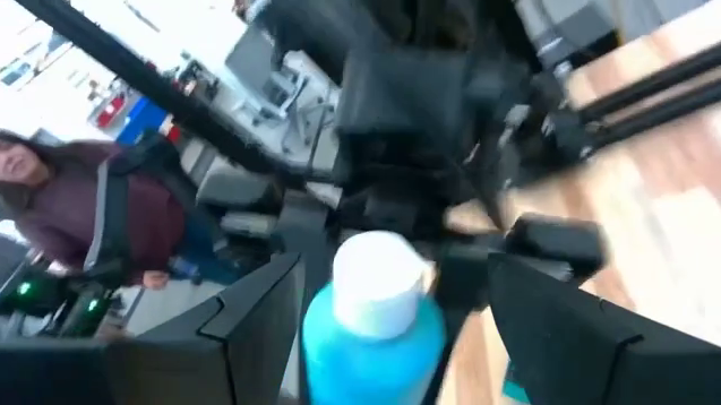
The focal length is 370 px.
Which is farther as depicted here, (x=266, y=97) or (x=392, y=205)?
(x=266, y=97)

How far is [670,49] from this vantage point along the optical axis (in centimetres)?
51.1

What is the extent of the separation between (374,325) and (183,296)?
3.236m

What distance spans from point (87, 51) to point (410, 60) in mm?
486

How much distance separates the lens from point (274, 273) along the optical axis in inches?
3.44

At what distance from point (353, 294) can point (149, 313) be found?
341.6cm

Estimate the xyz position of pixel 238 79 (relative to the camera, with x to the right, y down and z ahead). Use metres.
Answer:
(-0.999, -1.003, 2.996)

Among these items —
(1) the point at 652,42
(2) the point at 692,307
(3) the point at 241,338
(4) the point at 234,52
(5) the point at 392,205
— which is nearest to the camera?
(3) the point at 241,338

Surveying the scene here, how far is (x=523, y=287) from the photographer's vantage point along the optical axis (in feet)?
0.278

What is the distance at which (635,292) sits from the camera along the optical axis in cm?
38.1

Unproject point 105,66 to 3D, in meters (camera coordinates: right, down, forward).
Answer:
(-0.318, -0.170, 0.455)

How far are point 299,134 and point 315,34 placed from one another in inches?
138.73

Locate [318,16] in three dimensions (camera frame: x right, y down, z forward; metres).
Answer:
(-0.019, -0.085, 0.168)

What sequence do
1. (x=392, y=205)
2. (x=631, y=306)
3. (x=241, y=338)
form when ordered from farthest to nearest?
(x=631, y=306) > (x=392, y=205) > (x=241, y=338)

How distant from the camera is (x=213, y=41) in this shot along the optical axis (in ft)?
12.353

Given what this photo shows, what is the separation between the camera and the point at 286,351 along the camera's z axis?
9.1 cm

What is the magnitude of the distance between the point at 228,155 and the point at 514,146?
43.1cm

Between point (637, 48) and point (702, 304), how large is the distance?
0.402m

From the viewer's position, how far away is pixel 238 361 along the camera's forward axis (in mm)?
63

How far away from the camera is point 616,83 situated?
1.766 ft

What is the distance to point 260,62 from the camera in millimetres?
3079

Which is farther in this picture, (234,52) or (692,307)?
(234,52)

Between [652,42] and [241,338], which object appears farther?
[652,42]
